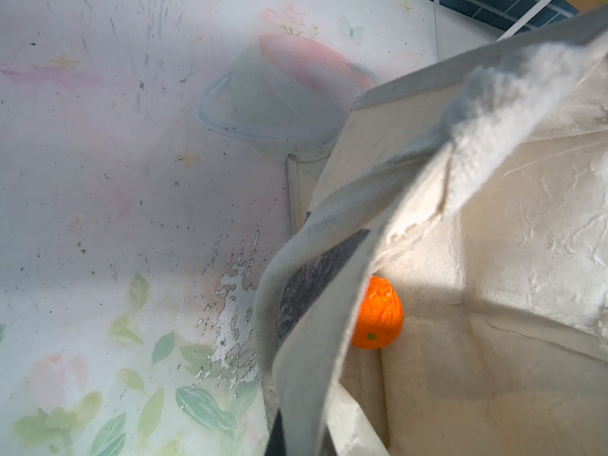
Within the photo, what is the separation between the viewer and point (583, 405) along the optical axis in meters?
0.203

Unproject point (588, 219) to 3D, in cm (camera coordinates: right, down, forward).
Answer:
(24.3, -0.6, 22.3)

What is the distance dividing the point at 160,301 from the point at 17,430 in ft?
0.406

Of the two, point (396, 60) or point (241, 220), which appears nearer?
point (241, 220)

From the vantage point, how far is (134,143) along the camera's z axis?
0.835 ft

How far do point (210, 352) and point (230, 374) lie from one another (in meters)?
0.028

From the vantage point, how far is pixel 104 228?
0.747 feet

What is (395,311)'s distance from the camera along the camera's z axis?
0.252m

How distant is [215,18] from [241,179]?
0.195m

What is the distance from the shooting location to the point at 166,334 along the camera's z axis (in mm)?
226

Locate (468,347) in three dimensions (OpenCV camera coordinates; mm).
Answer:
(178, 122, 273)

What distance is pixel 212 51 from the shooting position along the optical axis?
31.0cm

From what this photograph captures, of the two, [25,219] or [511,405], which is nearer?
[25,219]

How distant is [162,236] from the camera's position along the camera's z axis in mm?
244

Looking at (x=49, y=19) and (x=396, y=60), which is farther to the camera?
(x=396, y=60)

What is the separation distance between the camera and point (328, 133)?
13.78 inches

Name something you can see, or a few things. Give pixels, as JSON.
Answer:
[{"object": "cloth", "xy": [306, 356]}]

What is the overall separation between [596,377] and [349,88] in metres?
0.395
